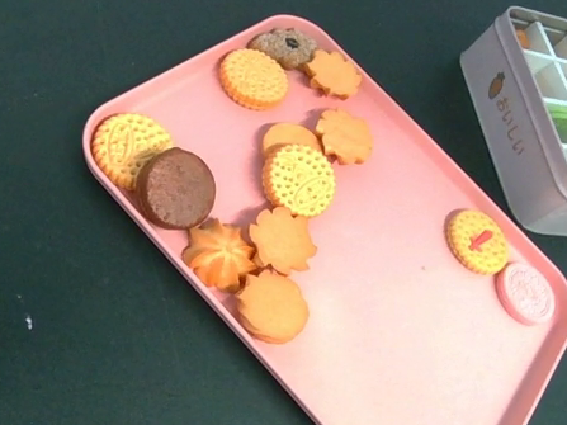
Would the orange cookie near 341,130 make it through a 4 inches-wide passage? True or false?
true

Grasp planning: width of the dark brown cookie near 174,183, in inches? Digits only.
1.7

What's the pale pink cookie near 525,292's width, in inches? Digits only.
1.8

For this photo, is the tray near 412,368 or the pale pink cookie near 525,292 closer to the camera?
tray

